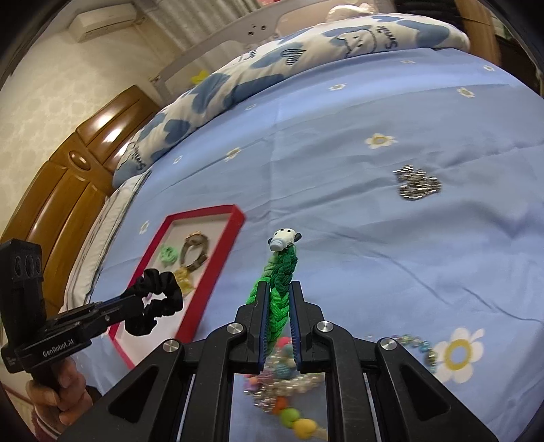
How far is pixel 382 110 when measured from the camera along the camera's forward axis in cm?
30.7

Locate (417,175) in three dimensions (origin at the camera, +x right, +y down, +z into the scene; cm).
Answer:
(17.3, -7.1, 20.8)

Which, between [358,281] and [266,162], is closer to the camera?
[358,281]

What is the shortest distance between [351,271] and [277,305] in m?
0.10

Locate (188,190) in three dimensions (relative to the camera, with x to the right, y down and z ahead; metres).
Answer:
(-0.212, -0.105, 0.471)

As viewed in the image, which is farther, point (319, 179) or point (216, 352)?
point (319, 179)

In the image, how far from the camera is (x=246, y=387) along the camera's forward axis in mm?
147

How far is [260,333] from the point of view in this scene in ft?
0.26

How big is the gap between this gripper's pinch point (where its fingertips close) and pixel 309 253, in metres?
0.10

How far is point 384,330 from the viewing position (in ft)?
0.46

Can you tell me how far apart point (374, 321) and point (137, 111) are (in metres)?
1.83

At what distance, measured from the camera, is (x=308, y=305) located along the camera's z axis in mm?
97

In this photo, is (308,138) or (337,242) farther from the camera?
(308,138)

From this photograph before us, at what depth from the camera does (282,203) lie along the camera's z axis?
11.24 inches

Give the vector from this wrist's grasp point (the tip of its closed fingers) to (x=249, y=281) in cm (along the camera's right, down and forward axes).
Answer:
(-3.3, 1.8, 10.8)

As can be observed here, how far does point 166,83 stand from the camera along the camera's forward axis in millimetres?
1219

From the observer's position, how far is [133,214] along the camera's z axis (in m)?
0.62

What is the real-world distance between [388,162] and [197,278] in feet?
1.02

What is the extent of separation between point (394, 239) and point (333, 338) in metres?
0.15

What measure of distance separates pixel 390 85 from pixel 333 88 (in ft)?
0.52

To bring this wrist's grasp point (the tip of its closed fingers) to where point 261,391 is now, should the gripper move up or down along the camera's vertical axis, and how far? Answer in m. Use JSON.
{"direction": "down", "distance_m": 0.100}

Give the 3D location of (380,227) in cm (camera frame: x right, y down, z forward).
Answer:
(10.7, -0.6, 19.6)

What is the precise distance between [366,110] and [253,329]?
1.356ft

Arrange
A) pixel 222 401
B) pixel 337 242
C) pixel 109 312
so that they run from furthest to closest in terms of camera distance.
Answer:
pixel 337 242
pixel 109 312
pixel 222 401

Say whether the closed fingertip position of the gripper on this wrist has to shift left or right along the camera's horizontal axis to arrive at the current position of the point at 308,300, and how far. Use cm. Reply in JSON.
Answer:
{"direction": "right", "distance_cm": 2.9}

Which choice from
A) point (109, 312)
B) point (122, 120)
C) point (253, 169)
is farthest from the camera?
point (122, 120)

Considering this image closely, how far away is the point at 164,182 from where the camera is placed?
0.62 meters
